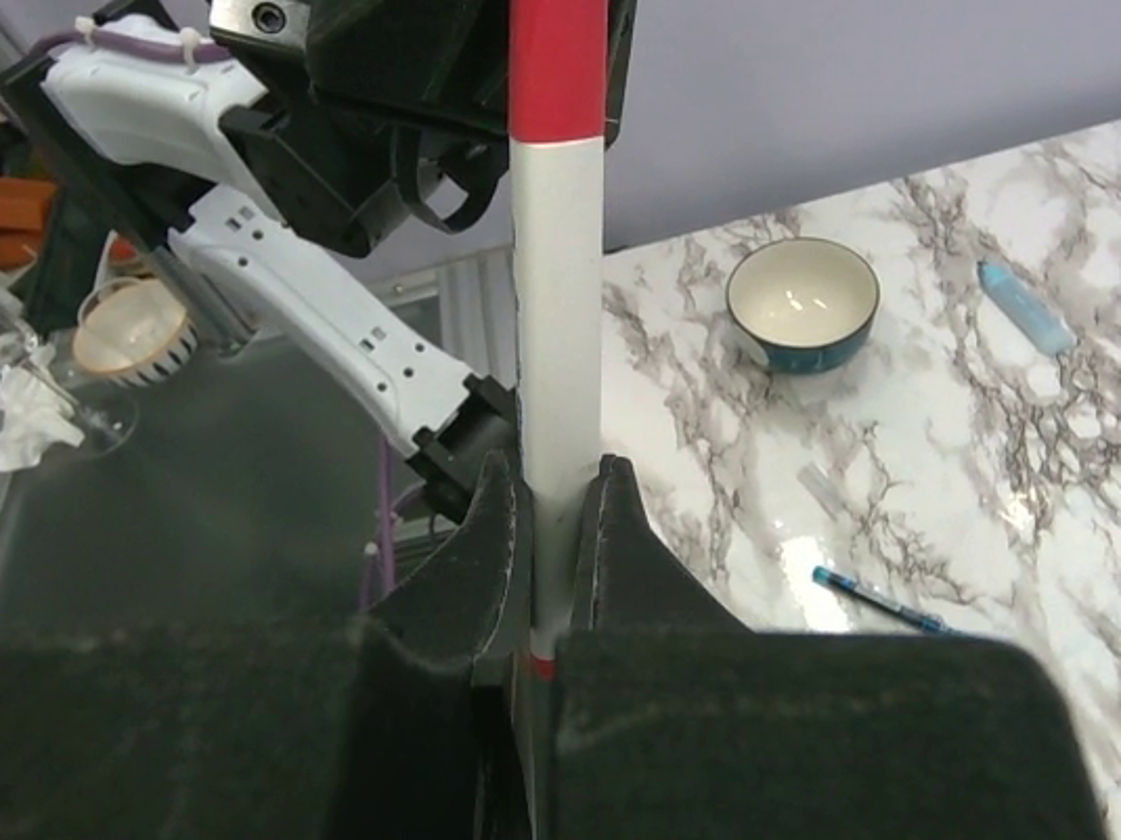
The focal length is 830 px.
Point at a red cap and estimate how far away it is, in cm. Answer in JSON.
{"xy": [558, 7], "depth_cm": 9.8}
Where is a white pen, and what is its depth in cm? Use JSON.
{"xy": [558, 321], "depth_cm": 11.3}
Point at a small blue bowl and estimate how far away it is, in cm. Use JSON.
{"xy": [801, 304], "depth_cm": 66.3}
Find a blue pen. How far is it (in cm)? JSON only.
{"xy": [883, 600], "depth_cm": 54.2}
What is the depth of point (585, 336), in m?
0.12
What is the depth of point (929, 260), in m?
0.71
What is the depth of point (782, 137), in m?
0.76
